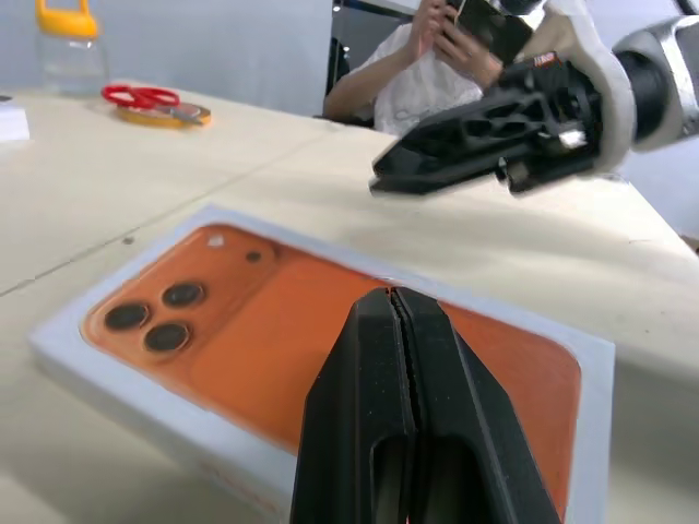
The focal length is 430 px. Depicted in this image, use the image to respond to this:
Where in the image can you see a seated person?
(431, 66)

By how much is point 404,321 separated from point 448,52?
77.0cm

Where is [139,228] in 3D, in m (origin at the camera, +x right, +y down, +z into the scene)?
(-0.134, -0.022, 0.270)

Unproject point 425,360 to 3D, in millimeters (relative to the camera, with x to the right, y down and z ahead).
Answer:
(12, 15, 67)

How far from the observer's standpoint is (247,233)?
20.7 cm

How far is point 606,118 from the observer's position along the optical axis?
0.654 ft

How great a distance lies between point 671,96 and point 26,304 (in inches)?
12.61

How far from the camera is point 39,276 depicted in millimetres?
213

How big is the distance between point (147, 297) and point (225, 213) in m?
0.07

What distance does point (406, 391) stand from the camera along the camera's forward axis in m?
0.06

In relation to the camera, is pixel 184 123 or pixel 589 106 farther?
pixel 184 123

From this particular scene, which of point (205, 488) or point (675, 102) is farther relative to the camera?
point (675, 102)

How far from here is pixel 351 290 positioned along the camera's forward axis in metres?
0.17

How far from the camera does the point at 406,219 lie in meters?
0.34

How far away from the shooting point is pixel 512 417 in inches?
2.47

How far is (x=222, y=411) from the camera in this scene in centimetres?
12.2

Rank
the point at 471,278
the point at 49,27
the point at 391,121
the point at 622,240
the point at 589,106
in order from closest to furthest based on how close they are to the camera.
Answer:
the point at 589,106
the point at 471,278
the point at 622,240
the point at 49,27
the point at 391,121
